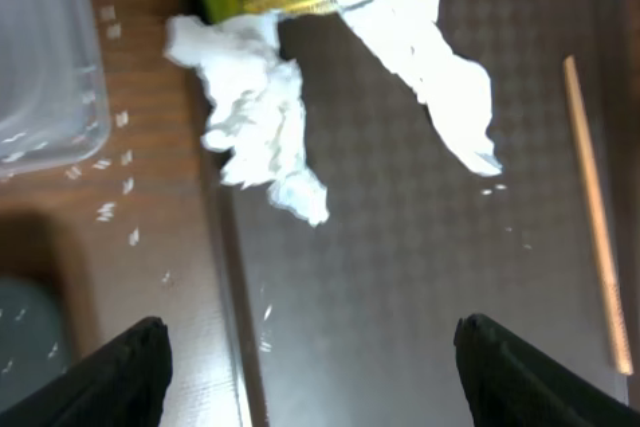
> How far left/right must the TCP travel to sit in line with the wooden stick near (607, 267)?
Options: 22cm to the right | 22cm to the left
22cm to the right
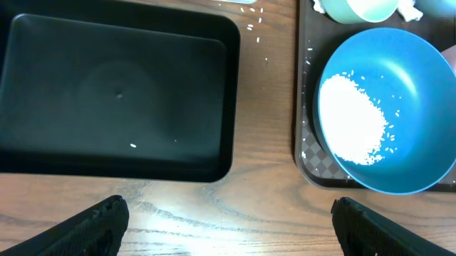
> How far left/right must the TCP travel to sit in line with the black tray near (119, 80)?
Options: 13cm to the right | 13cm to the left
13cm to the left
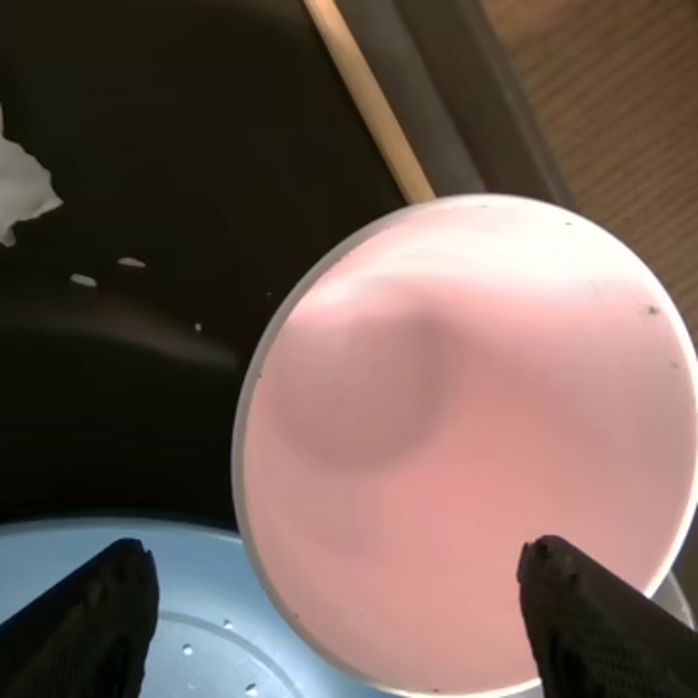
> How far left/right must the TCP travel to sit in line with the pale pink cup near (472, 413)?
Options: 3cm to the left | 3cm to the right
3cm to the right
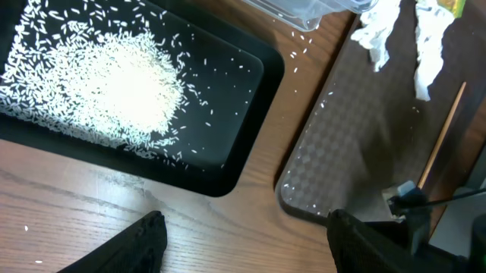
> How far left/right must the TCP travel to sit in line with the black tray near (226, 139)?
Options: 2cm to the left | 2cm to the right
2cm to the left
